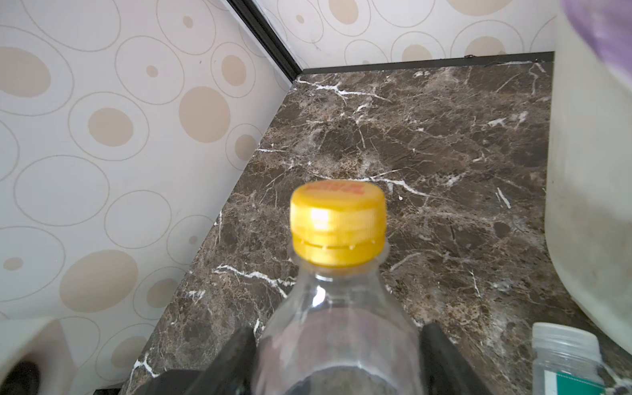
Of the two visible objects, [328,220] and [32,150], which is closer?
[328,220]

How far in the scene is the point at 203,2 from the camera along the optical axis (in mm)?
524

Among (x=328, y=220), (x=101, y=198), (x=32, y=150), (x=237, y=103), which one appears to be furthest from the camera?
(x=237, y=103)

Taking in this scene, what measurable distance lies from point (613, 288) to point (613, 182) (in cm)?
8.9

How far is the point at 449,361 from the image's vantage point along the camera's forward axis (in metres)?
0.073

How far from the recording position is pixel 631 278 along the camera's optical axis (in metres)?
0.110

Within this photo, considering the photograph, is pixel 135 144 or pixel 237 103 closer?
pixel 135 144

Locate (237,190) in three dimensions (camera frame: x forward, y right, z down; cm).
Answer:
(57.1, -15.9, -1.5)

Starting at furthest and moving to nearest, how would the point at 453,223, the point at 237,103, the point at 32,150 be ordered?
the point at 237,103 → the point at 32,150 → the point at 453,223

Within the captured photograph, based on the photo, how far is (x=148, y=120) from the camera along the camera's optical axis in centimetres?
50.5

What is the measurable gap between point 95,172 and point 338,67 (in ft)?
1.572

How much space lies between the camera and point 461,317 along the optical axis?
26.4 centimetres

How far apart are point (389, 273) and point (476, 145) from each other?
188 millimetres

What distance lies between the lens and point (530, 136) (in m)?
0.293

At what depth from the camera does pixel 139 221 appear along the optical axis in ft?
1.748

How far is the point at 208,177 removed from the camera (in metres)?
0.606

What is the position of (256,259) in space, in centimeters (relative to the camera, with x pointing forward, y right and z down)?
(45.8, -9.6, 9.5)

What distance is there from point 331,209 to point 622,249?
130mm

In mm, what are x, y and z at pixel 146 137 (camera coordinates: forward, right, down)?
(510, -302, -102)

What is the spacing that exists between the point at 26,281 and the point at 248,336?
21.14 inches

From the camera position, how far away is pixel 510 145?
0.988 feet

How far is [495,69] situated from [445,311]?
31.4cm
